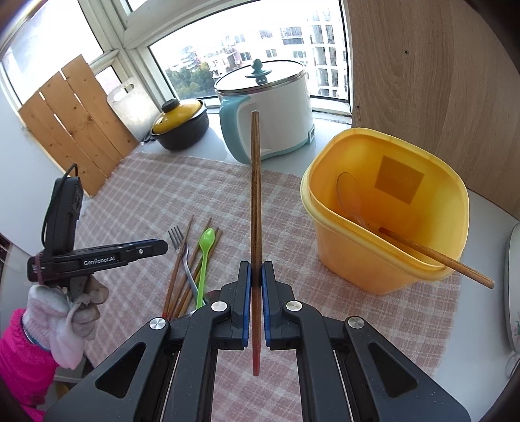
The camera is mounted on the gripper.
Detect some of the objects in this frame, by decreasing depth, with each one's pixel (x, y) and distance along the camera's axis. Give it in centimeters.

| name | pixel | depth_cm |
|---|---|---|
| white cutting board | [130, 101] | 51.3 |
| black pot yellow lid | [175, 113] | 41.7 |
| checkered tablecloth | [148, 194] | 41.6 |
| green spoon | [207, 239] | 29.4 |
| white electric pot | [277, 89] | 25.7 |
| yellow plastic bin | [405, 190] | 17.2 |

